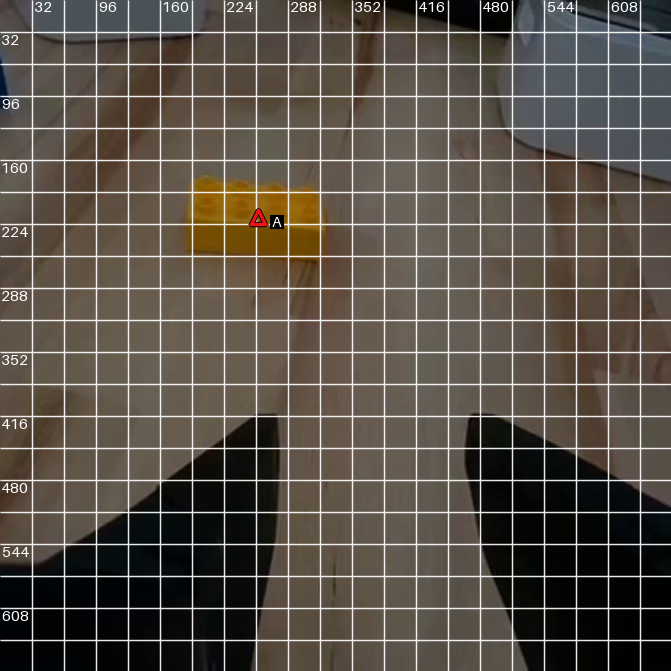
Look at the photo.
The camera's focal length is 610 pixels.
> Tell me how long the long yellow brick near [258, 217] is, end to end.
At its longest, the long yellow brick near [258, 217] measures roughly 6.3 centimeters.
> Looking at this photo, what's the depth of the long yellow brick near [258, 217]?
The estimated depth of the long yellow brick near [258, 217] from the camera is 28.0 centimeters.
